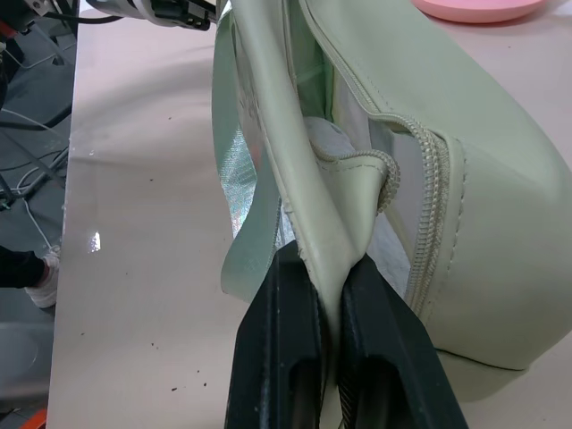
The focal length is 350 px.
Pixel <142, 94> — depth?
About 41.1 cm from the camera.
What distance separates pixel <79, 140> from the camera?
The camera is 36.3 cm from pixel <79, 140>.
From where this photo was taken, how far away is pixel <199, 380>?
Depth: 20.2 cm.
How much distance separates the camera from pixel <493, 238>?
I'd say 8.0 cm.
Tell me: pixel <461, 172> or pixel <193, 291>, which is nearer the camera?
Pixel <461, 172> is nearer.
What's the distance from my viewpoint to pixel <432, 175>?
Around 7.8 cm.
